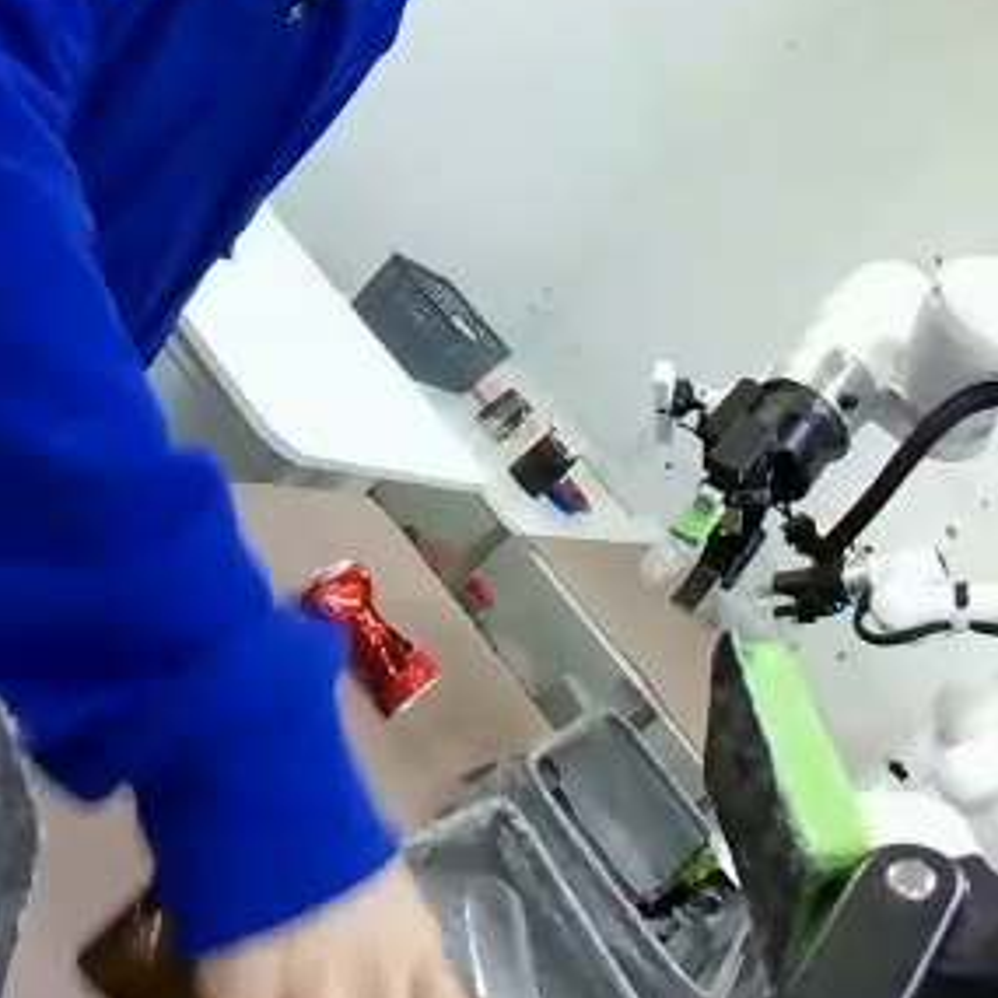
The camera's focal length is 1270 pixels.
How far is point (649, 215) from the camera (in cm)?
369.3
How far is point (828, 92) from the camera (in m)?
3.438
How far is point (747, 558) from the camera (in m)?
0.936
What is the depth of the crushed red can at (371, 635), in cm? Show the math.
Physical span ≈ 11.8 cm
Edges: (326, 573), (416, 698)
Span in the image = √((416 - 326)² + (698 - 573)²) = 154 px
Distance = focal length × physical span / span in the image = 1270 × 11.8 / 154 = 97.3 cm
